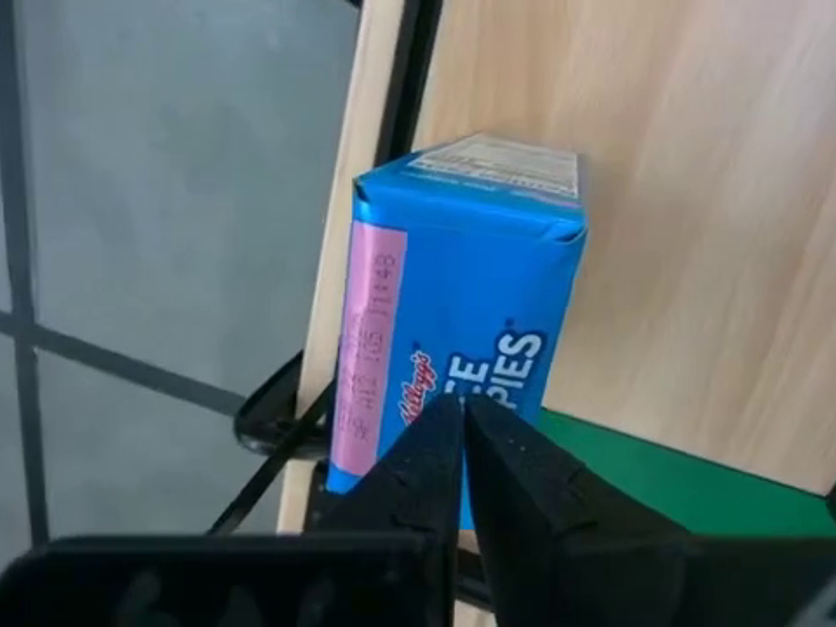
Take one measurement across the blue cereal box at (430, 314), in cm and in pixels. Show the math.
Physical size ≈ 3.9 cm
Edges: (343, 306), (560, 328)
Size in pixels = √((560 − 343)² + (328 − 306)²) = 218 px
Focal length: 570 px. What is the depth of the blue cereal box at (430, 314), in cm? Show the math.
Distance from the camera = focal length × physical size / size in pixels = 570 × 3.9 / 218 = 10.2 cm
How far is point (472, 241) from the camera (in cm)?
9.4
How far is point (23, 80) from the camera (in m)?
1.201
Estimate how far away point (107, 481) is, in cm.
158.3
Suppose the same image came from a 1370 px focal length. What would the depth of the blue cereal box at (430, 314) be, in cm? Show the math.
Distance from the camera = focal length × physical size / size in pixels = 1370 × 3.9 / 218 = 24.5 cm
